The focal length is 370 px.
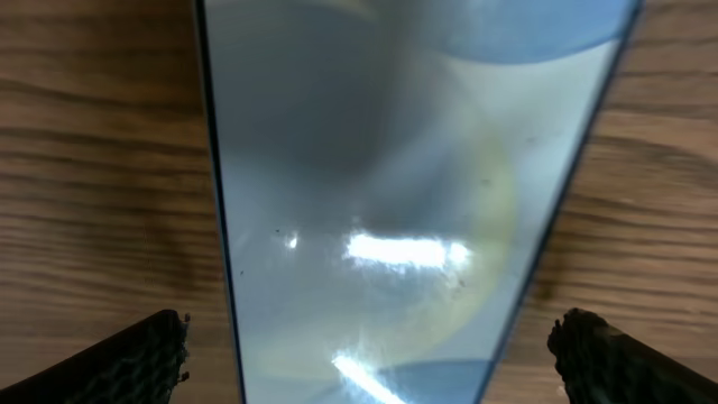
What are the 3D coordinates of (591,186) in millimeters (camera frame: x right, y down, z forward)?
(56, -4, 87)

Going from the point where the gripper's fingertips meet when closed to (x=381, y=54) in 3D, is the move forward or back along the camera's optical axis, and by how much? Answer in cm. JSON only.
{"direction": "back", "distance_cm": 2.1}

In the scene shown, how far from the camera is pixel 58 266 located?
0.10m

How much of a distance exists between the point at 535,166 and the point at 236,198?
0.236 ft

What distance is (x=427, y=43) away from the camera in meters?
0.07

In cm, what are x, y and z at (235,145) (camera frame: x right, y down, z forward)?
(-2.8, -1.3, 8.3)

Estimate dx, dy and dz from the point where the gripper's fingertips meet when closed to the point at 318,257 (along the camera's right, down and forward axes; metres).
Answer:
(-0.010, -0.019, 0.001)

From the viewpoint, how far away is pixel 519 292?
10.3 cm

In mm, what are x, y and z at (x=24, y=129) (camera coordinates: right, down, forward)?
(-77, -17, 82)

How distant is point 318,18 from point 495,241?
6.8cm

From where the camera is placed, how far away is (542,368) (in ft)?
0.39

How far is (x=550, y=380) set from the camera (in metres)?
0.12

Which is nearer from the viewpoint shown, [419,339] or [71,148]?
[71,148]

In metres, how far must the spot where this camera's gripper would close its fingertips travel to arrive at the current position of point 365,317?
0.01

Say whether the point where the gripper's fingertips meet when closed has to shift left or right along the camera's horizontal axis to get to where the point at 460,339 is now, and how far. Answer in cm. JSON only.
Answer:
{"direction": "right", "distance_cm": 3.2}

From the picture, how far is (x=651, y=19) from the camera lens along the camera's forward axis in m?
0.07

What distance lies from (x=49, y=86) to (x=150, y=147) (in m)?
0.02

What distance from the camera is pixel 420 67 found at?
7.5 cm

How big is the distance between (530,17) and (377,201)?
0.05 metres

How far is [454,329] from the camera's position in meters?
0.11

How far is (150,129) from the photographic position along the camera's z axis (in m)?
0.08

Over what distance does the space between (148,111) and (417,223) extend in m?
0.07

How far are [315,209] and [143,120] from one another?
43 millimetres

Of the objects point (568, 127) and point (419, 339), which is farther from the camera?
point (419, 339)

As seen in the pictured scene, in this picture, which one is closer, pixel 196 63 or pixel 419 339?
pixel 196 63
